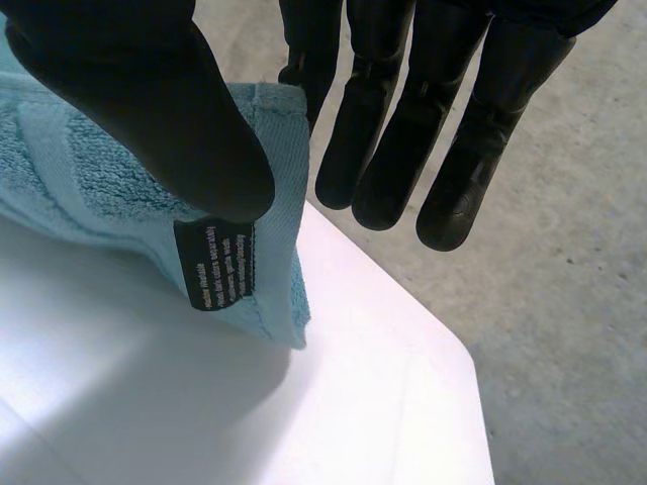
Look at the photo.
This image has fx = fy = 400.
**Please report the distance between the lens and pixel x=515, y=304.**
63.6 cm

**What is the depth value of pixel x=497, y=422?**
68.9 cm

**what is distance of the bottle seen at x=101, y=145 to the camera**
bottle not found

**What's the as-the-crow-flies distance from pixel x=526, y=237 to the grey concrete floor seen at x=565, y=303?**
12.1 cm

